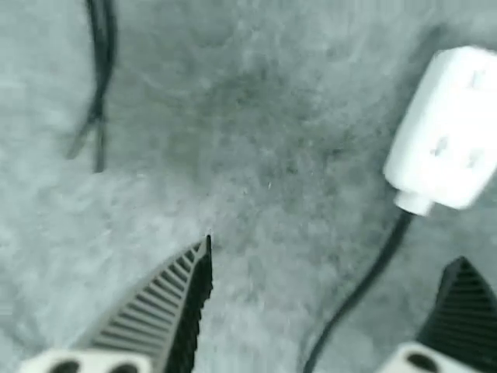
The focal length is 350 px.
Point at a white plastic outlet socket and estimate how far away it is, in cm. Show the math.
Location: (447, 129)
Edge pixels: (422, 215), (483, 49)
Span in the image = sqrt((483 - 422)^2 + (215 - 49)^2) = 177 px
Real span ≈ 5.8 cm
Distance from the camera = focal length * real span / span in the image = 350 * 5.8 / 177 = 11.5 cm
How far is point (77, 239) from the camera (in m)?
0.169
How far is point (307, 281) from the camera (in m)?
0.160
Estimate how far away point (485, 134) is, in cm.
11.5
